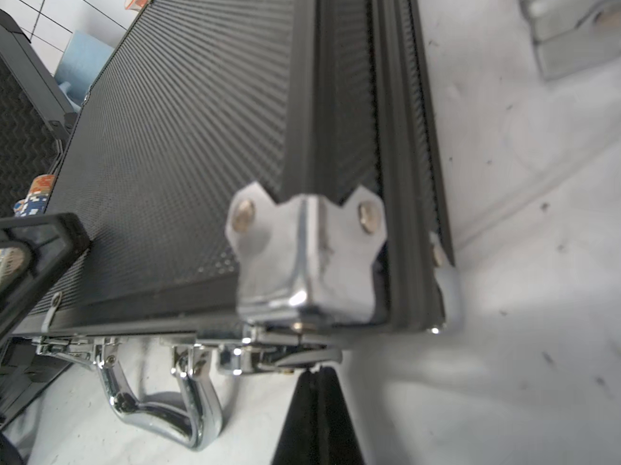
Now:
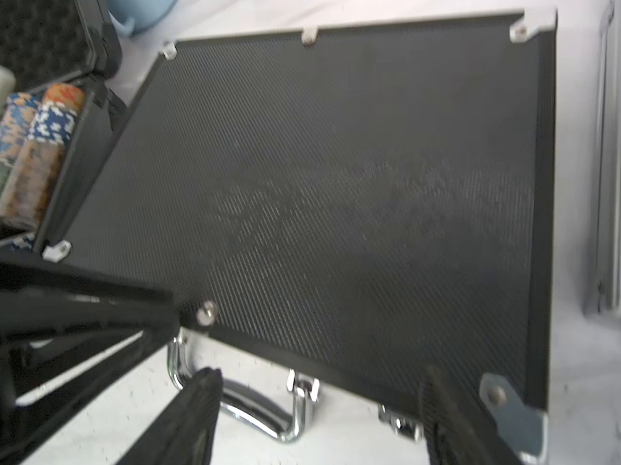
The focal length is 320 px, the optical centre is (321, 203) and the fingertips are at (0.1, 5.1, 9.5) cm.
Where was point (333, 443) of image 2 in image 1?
[255, 435]
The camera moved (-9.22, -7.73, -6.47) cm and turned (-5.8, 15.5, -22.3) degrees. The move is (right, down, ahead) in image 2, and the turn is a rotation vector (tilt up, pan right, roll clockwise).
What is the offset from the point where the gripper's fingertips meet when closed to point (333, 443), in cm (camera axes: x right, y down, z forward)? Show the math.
In image 1: (255, 435)
Lens distortion: small
Without the rotation = (255, 435) rotated by (5.8, -15.5, 22.3) degrees = (80, 355)
Shift in x = 80 - 333 = -253 px
Pixels from centre = 80 - 321 = -241 px
Depth = (focal length × move right - pixels from centre × move ahead) / shift = (320 × (-9.22) - (-241) × (-6.47)) / (-253) = (-2950.4 - 1559.27) / (-253) = -4509.67 / (-253) = 17.8 cm
Right of the camera ≈ 0.7 cm
Down from the camera ≈ 12.5 cm
Offset = (right, down, depth) - fingertips = (0.7, 12.5, 17.8) - (0.1, 5.1, 9.5) = (0.6, 7.4, 8.3) cm
Would the fingertips close on that exact spot? no
